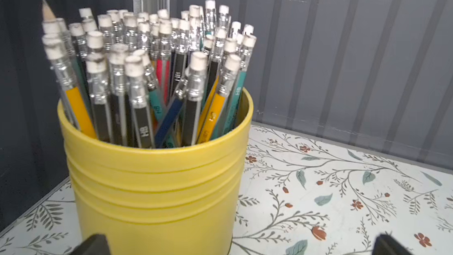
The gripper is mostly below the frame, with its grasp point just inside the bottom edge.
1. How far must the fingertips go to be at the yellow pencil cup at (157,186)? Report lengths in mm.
55 millimeters
